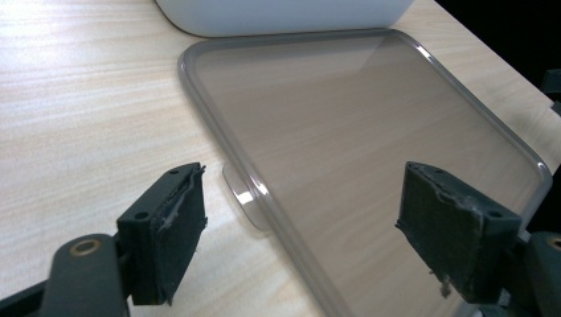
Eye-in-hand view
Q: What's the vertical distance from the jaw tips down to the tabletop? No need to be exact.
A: Roughly 50 mm.
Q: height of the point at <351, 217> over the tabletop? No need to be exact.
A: Roughly 0 mm.
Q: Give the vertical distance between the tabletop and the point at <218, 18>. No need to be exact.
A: Roughly 22 mm.
